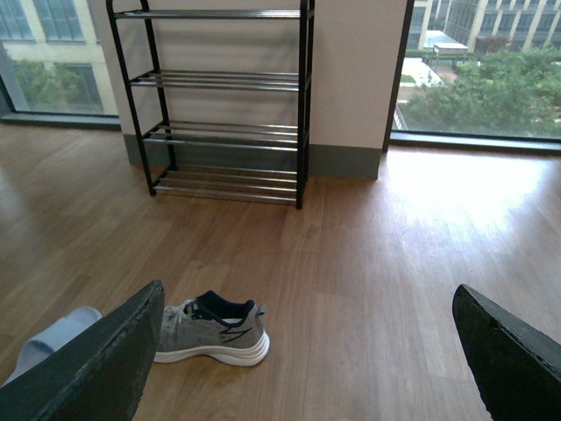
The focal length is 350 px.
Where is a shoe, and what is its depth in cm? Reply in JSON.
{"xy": [216, 328], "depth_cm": 62.9}
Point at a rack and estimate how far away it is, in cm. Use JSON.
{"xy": [279, 186], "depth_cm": 120.6}
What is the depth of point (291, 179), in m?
1.26
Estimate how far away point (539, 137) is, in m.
1.57
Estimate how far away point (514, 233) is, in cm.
100.3
